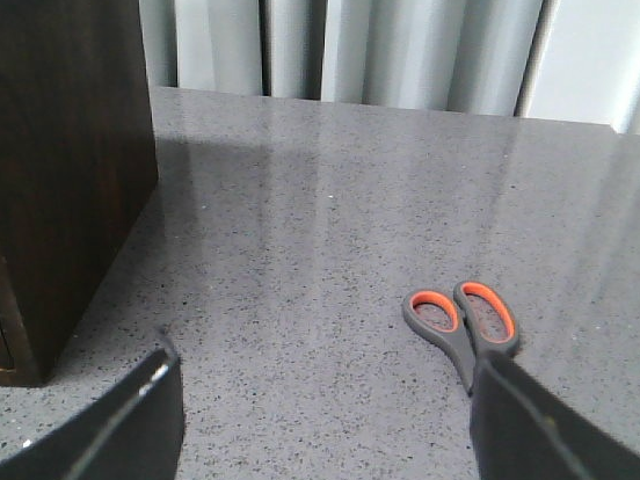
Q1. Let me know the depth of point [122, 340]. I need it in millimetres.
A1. about 377 millimetres

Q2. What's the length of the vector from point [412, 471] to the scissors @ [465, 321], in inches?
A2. about 5 inches

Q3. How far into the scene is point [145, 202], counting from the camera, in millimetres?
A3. about 512 millimetres

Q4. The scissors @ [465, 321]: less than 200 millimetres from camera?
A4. no

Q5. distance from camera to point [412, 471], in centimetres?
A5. about 31 centimetres

